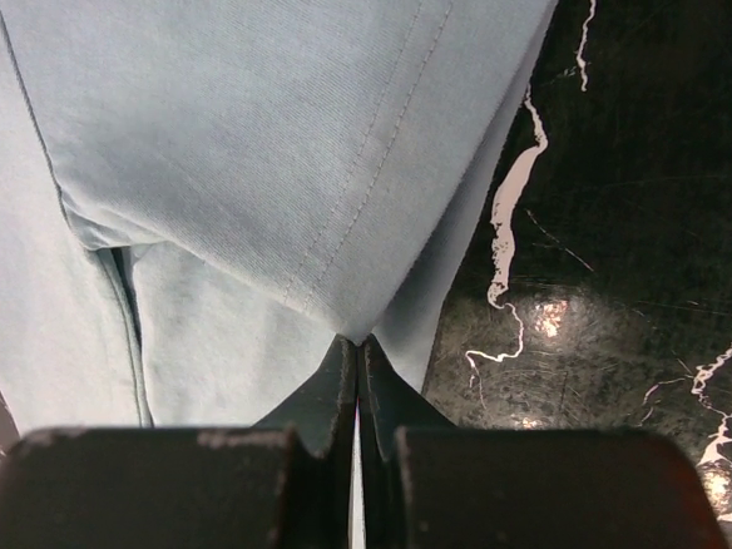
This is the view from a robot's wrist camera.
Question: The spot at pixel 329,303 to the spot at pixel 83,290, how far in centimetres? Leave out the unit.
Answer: 12.9

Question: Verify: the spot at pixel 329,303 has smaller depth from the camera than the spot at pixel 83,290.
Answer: Yep.

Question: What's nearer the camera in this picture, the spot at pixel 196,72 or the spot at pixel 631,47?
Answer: spot at pixel 631,47

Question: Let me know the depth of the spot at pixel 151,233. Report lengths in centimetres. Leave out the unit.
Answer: 17.6

